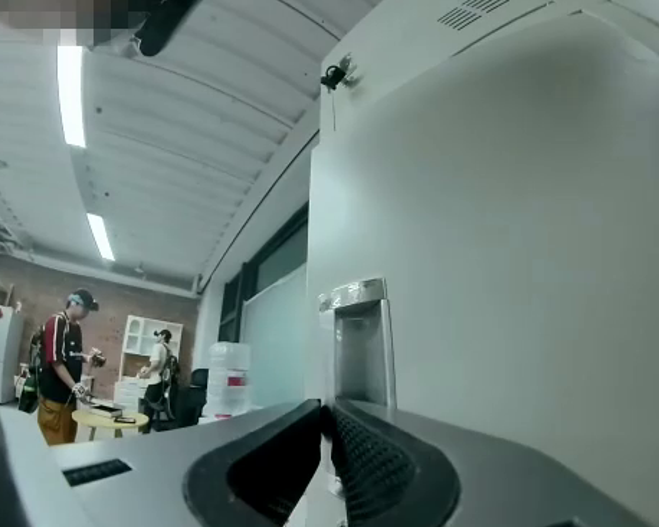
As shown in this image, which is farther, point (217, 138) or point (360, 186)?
point (217, 138)

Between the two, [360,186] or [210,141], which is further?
[210,141]

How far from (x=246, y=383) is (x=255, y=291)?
1.639 meters

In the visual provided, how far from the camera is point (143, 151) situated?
1.533m

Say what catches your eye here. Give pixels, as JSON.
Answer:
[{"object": "recessed handle", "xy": [363, 334]}]

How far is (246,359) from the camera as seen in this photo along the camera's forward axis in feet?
4.055

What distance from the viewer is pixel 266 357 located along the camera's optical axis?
6.131 feet

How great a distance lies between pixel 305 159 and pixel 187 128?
1015 millimetres

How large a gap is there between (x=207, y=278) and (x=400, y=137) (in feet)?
12.948

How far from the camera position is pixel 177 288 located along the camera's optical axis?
3.599m

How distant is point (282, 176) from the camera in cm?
173.7

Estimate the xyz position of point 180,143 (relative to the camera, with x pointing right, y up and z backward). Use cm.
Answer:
(-125.5, 106.4, -156.4)

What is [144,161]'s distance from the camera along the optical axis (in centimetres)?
162.7

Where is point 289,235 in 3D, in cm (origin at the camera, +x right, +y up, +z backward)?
(-40.9, 29.5, -225.6)

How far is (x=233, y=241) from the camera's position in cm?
251.6

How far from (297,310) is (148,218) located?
2.351 meters

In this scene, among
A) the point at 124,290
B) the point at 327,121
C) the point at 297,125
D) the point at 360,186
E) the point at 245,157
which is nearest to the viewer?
the point at 360,186

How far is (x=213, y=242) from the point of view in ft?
9.659
